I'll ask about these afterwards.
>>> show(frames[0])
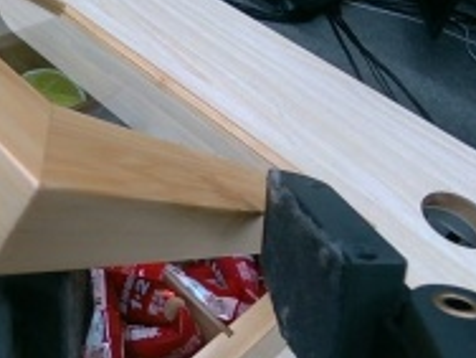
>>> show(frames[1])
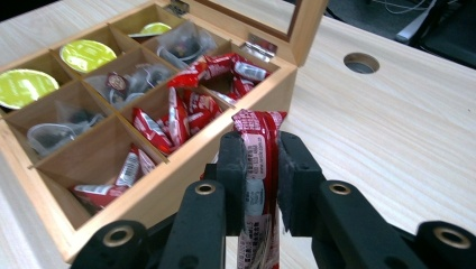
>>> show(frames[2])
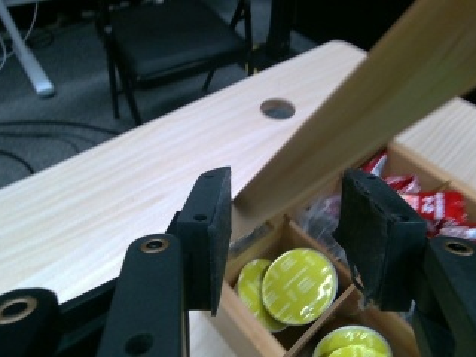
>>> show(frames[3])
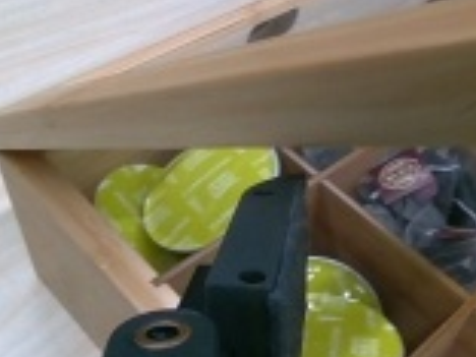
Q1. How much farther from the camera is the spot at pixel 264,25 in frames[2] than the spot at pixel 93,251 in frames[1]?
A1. 183.3 cm.

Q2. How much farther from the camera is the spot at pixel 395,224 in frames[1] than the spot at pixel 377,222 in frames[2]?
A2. 14.0 cm.

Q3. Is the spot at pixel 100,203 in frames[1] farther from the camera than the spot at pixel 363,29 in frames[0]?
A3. No.

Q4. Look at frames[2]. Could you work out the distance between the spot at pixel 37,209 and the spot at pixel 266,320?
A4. Around 26.0 cm.

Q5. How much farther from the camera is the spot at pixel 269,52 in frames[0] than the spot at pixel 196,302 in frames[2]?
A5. 43.0 cm.

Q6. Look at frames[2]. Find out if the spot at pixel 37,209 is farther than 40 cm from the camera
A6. No.

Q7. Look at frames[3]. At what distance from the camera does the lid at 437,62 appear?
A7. Around 6.8 cm.

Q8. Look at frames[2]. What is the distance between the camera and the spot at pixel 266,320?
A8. Around 22.3 cm.

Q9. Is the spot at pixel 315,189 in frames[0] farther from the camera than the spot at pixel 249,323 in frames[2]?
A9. No.

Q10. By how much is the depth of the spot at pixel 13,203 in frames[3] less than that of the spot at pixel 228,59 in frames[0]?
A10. 22.7 cm.

